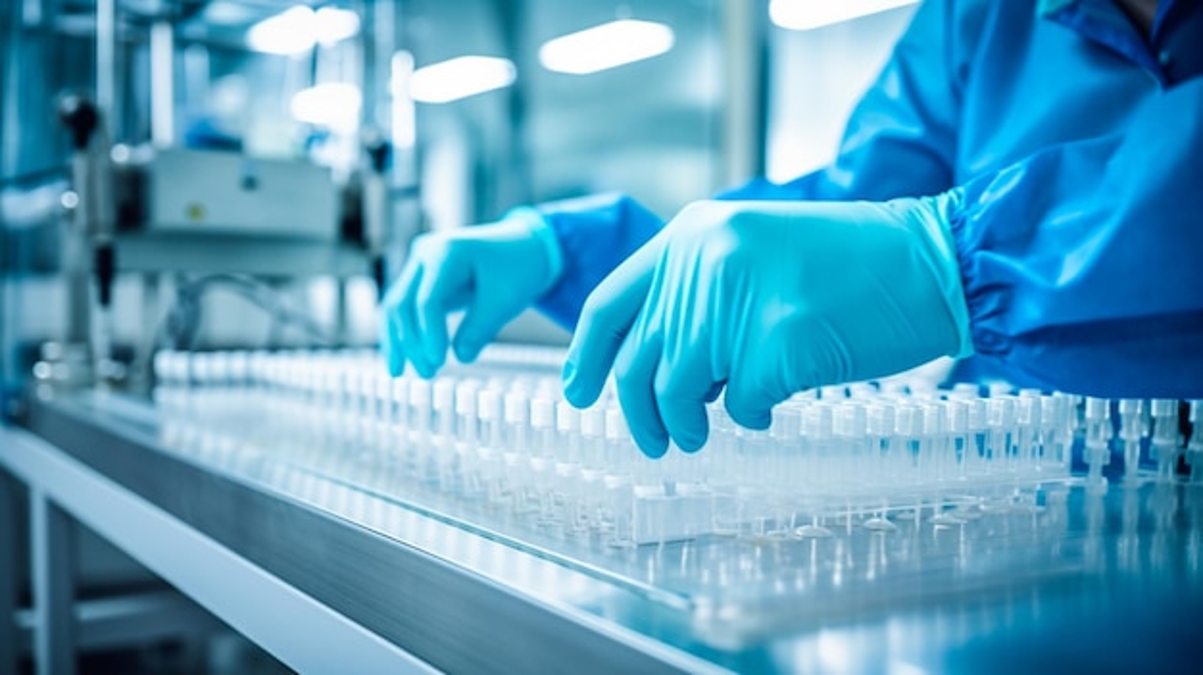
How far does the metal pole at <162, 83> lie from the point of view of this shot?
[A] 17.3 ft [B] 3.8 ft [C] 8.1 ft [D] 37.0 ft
[C]

